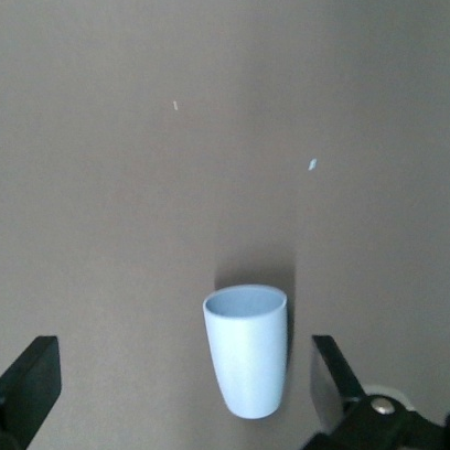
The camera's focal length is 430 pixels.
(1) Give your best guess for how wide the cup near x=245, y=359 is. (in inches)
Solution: 2.9 in
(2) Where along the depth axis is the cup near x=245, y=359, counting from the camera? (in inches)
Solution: 15.4 in
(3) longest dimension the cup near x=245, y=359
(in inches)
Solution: 5.1 in
